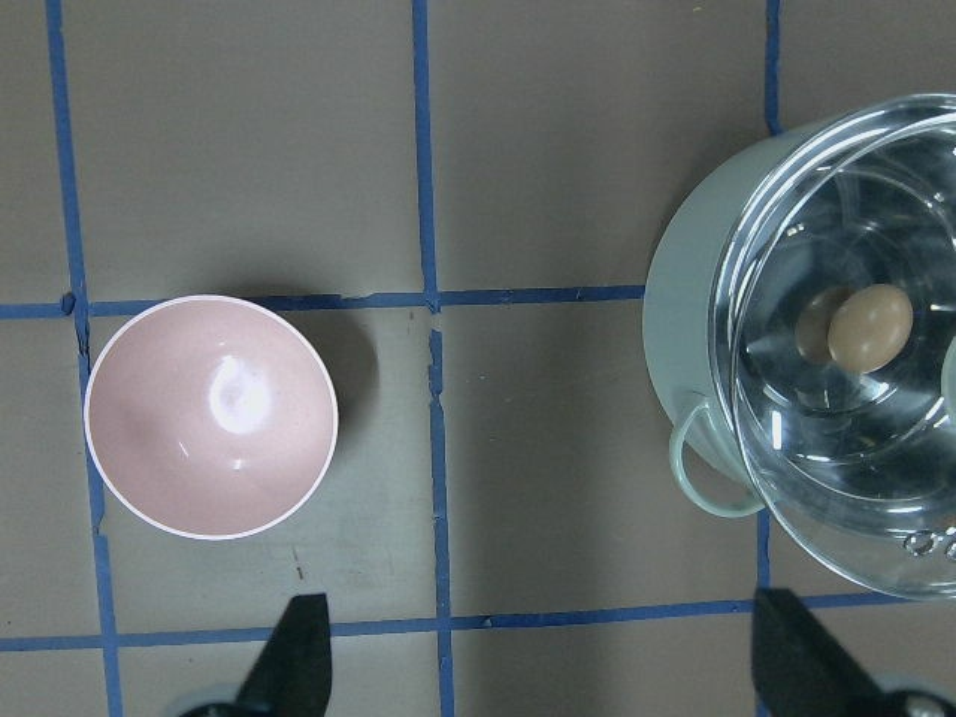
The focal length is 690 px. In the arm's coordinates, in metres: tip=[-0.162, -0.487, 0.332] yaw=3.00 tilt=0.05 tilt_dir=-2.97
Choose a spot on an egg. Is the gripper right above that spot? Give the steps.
Egg: pixel (871, 324)
Where the gripper would land: (479, 399)
Error right in the image ≈ 0.237 m
Error up in the image ≈ 0.054 m
Image right, in the arm's axes = (cos(yaw), sin(yaw)) = (cos(3.00), sin(3.00)) = (-0.990, 0.141)
Image up, in the arm's axes = (-sin(yaw), cos(yaw)) = (-0.141, -0.990)
Move = error right × image right + error up × image up = 0.237 × (-0.990, 0.141) + 0.054 × (-0.141, -0.990) = (-0.242, -0.020) m
New position = tip + move = (-0.162, -0.487) + (-0.242, -0.020) = (-0.404, -0.507) m
Distance to move = √((-0.242)² + (-0.020)²) = 0.243 m
Lined up (within 0.02 m)? 0.243 ≥ 0.02, so no
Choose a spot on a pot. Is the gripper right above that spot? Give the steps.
Pot: pixel (801, 292)
Where the gripper would land: (479, 399)
Error right in the image ≈ 0.214 m
Error up in the image ≈ 0.074 m
Image right, in the arm's axes = (cos(yaw), sin(yaw)) = (cos(3.00), sin(3.00)) = (-0.990, 0.141)
Image up, in the arm's axes = (-sin(yaw), cos(yaw)) = (-0.141, -0.990)
Move = error right × image right + error up × image up = 0.214 × (-0.990, 0.141) + 0.074 × (-0.141, -0.990) = (-0.222, -0.043) m
New position = tip + move = (-0.162, -0.487) + (-0.222, -0.043) = (-0.384, -0.530) m
Distance to move = √((-0.222)² + (-0.043)²) = 0.226 m
Lined up (within 0.02 m)? 0.226 ≥ 0.02, so no
